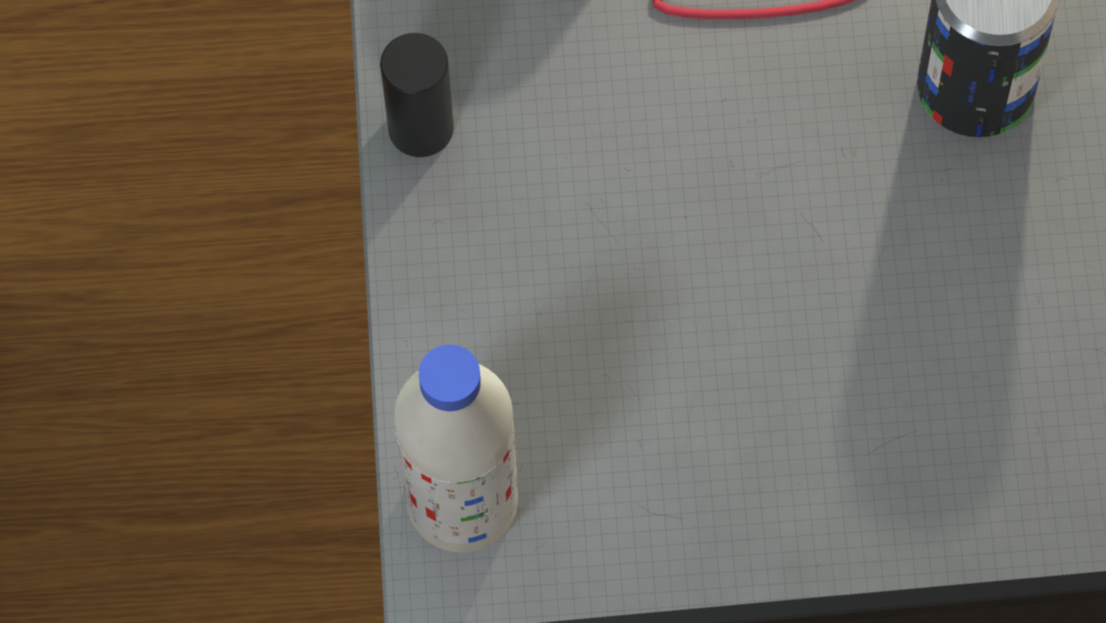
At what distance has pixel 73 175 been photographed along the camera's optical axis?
3033 mm

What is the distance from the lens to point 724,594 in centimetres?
192.7

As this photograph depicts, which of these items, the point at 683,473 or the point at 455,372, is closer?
the point at 455,372

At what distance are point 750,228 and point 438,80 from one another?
0.20 m

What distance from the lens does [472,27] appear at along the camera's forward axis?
2057 millimetres

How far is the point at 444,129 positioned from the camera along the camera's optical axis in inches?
79.03

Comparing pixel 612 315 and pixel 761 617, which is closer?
pixel 761 617

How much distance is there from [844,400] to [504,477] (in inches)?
8.32

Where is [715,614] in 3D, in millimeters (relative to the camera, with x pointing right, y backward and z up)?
(66, -1488, -123)

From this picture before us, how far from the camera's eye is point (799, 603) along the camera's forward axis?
1.49 meters

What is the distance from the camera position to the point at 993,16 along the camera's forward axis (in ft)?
6.30

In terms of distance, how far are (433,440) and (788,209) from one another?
0.991ft

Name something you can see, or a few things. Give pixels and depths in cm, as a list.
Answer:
- cylinder [417, 94]: 195.2 cm

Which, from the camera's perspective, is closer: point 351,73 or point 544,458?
point 544,458

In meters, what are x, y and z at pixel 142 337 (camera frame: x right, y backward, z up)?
(-0.334, -2.977, -0.022)

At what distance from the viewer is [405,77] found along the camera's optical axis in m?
1.95

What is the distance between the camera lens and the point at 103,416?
295.1 cm

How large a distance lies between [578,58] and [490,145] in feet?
0.24
